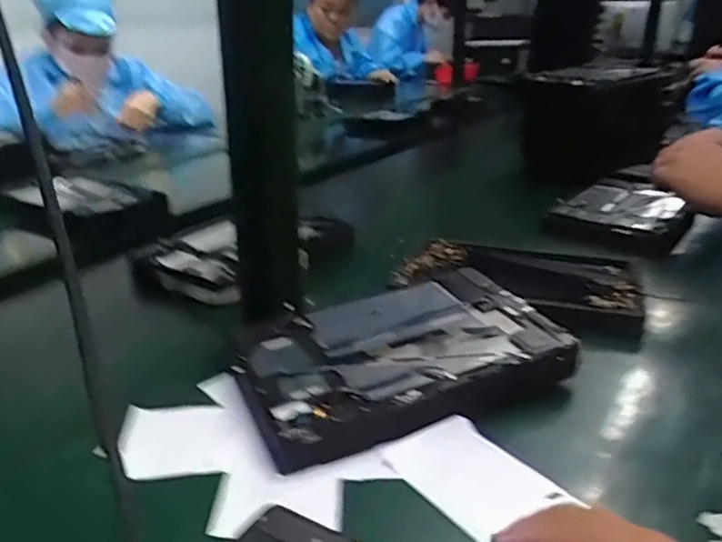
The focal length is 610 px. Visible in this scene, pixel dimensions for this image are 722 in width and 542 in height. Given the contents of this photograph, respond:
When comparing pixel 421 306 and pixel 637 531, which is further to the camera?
pixel 421 306

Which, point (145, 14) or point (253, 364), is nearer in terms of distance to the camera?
point (253, 364)

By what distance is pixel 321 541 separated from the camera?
0.319m

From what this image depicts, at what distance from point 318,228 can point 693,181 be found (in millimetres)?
430

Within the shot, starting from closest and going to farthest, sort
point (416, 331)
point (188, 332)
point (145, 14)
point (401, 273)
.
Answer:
point (416, 331), point (401, 273), point (188, 332), point (145, 14)

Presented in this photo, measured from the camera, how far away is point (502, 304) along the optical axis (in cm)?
52.3

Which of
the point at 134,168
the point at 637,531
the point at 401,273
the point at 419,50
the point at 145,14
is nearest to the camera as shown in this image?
the point at 637,531

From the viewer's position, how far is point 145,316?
0.751 metres

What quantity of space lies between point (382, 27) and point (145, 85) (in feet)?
3.973

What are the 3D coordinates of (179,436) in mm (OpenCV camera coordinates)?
(-126, 115, 427)

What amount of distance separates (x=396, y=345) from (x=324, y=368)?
0.200 ft

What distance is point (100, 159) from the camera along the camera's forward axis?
1.215 m

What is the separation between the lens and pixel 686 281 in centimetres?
72.2

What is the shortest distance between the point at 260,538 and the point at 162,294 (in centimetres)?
40.9

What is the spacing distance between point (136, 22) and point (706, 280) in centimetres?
146.4

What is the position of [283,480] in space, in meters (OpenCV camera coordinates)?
(-0.049, 0.133, 0.388)

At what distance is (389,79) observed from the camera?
205.6 centimetres

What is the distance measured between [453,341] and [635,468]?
15.1 cm

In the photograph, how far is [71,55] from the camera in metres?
1.405

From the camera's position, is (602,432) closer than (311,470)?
No

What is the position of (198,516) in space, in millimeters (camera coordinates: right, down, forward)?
(-94, 142, 355)

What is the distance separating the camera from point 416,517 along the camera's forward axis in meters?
0.359

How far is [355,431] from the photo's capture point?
0.399m
